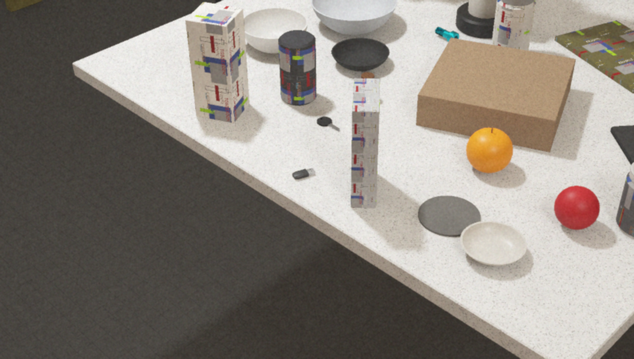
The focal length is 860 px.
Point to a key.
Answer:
(327, 123)

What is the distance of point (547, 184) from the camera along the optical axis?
4.476ft

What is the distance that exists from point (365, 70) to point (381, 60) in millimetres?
36

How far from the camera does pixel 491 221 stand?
1.262m

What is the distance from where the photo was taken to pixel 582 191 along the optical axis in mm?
1244

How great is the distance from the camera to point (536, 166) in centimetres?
140.3

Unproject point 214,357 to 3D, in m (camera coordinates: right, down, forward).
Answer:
(-0.271, 0.468, 2.278)

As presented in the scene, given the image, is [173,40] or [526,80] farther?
[173,40]

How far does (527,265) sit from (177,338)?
1340mm

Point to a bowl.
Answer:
(493, 243)

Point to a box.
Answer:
(365, 142)

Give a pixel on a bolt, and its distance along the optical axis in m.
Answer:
(446, 34), 1.734 m

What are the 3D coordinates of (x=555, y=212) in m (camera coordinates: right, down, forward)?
(0.349, 0.049, 1.267)

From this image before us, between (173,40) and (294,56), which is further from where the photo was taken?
(173,40)

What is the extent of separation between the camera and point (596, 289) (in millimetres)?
1176

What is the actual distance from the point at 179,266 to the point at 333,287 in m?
0.466

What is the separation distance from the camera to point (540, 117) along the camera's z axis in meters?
1.402

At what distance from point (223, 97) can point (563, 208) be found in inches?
23.61

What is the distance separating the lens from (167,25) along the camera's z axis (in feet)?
5.960

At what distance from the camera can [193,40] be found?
1440mm
